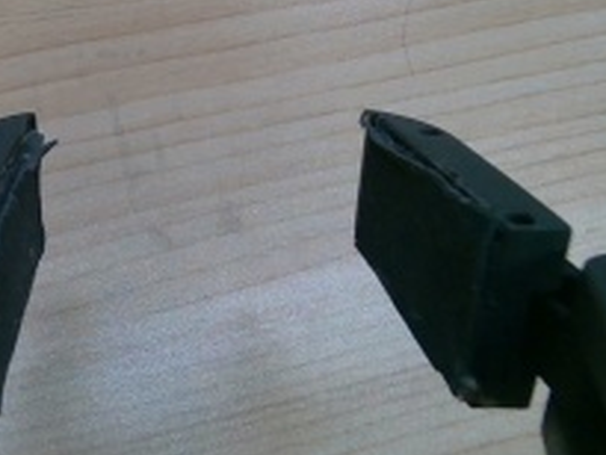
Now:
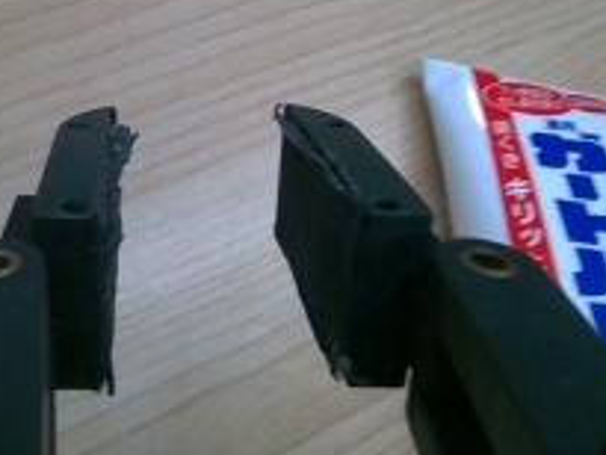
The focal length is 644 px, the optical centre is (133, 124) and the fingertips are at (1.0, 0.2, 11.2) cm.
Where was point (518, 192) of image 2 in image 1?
out of view
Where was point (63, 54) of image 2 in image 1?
[341, 76]
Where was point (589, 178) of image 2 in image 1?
out of view
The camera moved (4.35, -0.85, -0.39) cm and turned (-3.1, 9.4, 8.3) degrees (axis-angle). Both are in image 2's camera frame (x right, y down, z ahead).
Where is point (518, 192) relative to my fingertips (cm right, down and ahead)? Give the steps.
Same point in image 1: out of view, so can't triangulate
Depth ≈ 14.5 cm
Right of the camera = (x - centre x) × depth / focal length = (518 - 133) × 14.5 / 644 = 8.7 cm
Down from the camera = (y - centre y) × depth / focal length = (192 - 124) × 14.5 / 644 = 1.5 cm
From the fingertips = (right, down, depth) - fingertips = (8.7, 1.5, 14.5) - (1.0, 0.2, 11.2) = (7.7, 1.3, 3.3) cm
Between the fingers? no
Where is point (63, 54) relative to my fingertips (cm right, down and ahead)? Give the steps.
Same point in image 1: (341, 76)
Lens distortion: small
With the camera's turn undone = (341, 76) rotated by (3.1, -9.4, -8.3) degrees = (219, 22)
Shift in x = 219 - 63 = 156 px
Pixels from centre = 219 - 133 = 86 px
Depth = (focal length × move right - pixels from centre × move ahead) / shift = (644 × 4.35 - 86 × (-0.39)) / 156 = (2801.4 - (-33.54)) / 156 = 2834.94 / 156 = 18.2 cm
Right of the camera = (x - centre x) × depth / focal length = (63 - 133) × 18.2 / 644 = -2.0 cm
Down from the camera = (y - centre y) × depth / focal length = (54 - 124) × 18.2 / 644 = -2.0 cm
From the fingertips = (right, down, depth) - fingertips = (-2.0, -2.0, 18.2) - (1.0, 0.2, 11.2) = (-3.0, -2.2, 7.0) cm
Between the fingers? no
